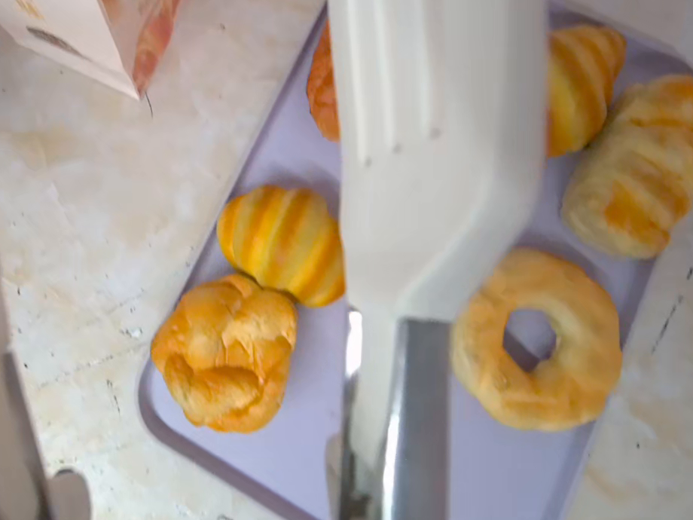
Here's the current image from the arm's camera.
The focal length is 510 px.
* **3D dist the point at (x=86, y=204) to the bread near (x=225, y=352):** 143 millimeters
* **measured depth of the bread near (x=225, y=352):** 301 millimeters
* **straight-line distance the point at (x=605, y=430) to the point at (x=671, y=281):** 104 millimeters
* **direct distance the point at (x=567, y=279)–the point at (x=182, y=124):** 267 millimeters
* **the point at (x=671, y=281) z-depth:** 410 millimeters
